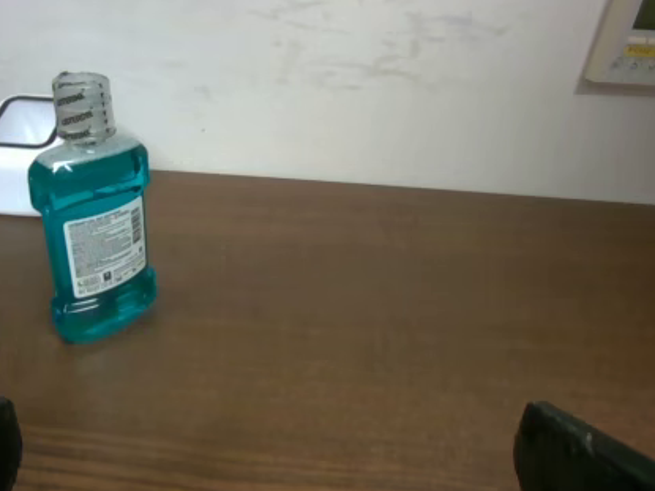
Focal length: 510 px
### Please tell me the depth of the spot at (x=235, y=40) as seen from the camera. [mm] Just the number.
553

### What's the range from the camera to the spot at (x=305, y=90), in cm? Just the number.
58.9

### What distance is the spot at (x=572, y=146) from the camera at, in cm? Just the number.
65.3

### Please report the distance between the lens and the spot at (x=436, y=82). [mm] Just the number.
600

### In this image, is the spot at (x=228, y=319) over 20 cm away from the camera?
Yep

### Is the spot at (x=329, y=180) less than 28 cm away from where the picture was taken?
Nope

